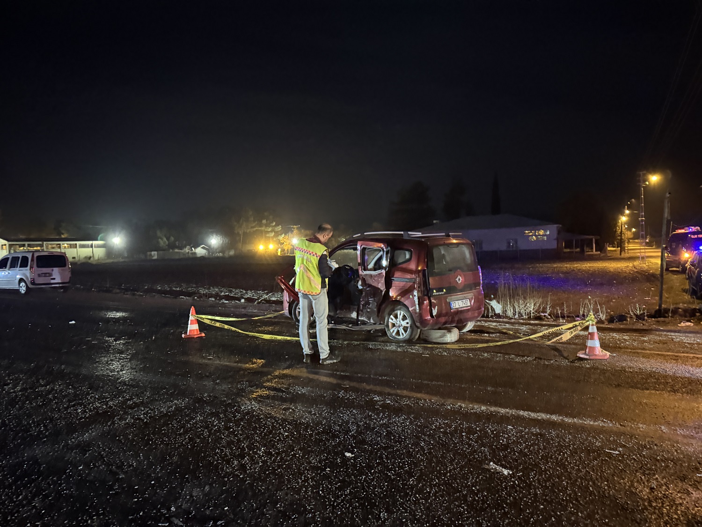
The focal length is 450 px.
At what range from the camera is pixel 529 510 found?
292cm

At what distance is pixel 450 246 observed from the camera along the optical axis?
777 centimetres

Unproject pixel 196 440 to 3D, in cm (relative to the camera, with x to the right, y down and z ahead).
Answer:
(-139, 158, 408)

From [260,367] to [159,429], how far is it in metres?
2.19

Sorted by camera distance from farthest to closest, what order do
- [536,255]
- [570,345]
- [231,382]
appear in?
[536,255] > [570,345] > [231,382]

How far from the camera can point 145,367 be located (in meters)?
6.61

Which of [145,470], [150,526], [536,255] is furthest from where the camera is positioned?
[536,255]

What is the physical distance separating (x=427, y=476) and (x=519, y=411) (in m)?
1.69

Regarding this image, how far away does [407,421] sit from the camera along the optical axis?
439 cm

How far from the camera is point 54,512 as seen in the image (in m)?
2.99

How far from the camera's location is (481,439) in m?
3.96

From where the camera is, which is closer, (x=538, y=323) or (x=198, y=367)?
(x=198, y=367)

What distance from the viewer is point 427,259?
7375mm

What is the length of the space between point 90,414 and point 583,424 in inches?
195

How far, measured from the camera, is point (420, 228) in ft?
241

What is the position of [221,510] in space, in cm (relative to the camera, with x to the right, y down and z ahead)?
(-85, 163, 300)

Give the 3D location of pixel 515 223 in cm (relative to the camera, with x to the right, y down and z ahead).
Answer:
(1996, -490, 5531)

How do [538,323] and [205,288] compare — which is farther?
[205,288]

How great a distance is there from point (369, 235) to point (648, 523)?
653cm

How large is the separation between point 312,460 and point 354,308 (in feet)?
15.4

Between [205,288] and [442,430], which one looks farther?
[205,288]

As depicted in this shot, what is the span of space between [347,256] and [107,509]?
6.96 m

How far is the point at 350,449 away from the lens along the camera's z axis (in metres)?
3.83
